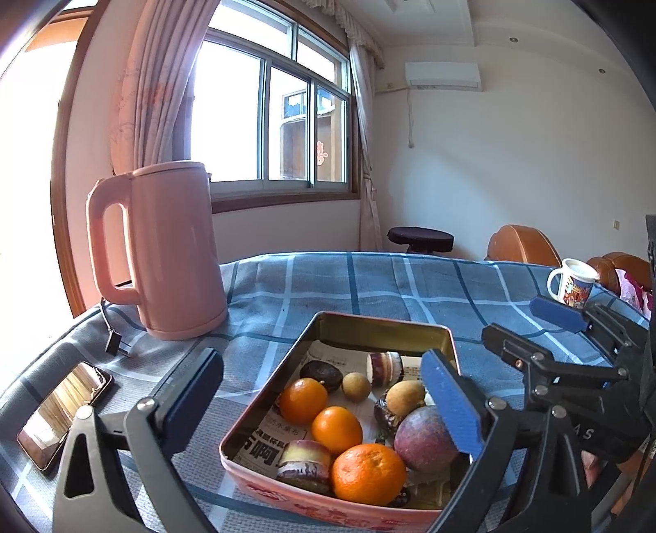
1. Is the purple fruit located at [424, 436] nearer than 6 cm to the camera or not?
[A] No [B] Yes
[A] No
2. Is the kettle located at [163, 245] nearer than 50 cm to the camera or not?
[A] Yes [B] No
[A] Yes
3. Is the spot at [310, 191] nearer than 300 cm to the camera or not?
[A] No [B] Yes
[B] Yes
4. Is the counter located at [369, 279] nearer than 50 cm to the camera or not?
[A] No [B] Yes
[B] Yes
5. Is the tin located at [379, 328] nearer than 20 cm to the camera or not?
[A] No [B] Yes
[A] No
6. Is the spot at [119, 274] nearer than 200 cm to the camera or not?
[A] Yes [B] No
[A] Yes
